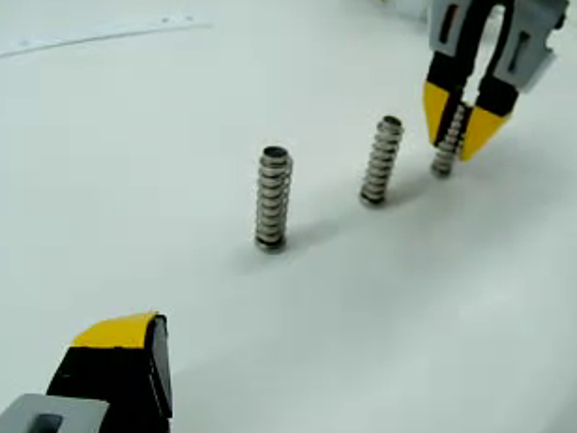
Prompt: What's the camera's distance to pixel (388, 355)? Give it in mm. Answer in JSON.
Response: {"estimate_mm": 172}

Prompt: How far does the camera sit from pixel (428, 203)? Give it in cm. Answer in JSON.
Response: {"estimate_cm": 25.4}

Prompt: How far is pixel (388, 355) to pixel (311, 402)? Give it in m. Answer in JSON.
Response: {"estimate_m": 0.043}

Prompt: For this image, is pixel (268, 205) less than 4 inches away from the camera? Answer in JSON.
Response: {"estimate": false}

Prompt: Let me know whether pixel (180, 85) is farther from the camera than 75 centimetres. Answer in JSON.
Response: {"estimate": false}

